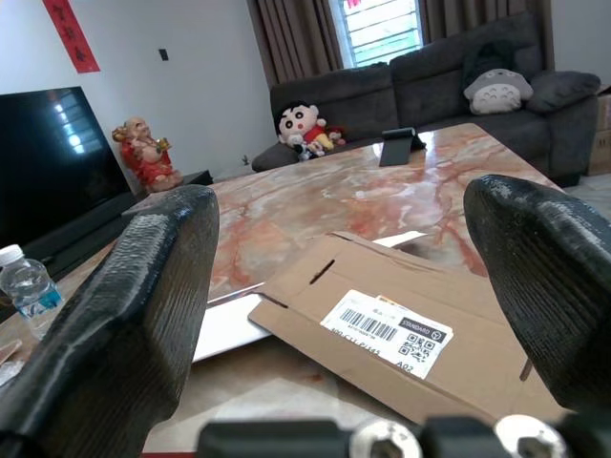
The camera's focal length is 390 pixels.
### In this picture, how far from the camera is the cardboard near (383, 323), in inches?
12.7 in

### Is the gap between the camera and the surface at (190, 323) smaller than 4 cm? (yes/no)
No

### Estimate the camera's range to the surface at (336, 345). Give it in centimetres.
31.8 cm

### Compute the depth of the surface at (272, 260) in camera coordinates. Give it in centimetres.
55.9 cm

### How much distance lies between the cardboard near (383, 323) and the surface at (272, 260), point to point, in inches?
10.4 in

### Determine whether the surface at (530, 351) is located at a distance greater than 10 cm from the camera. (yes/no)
No

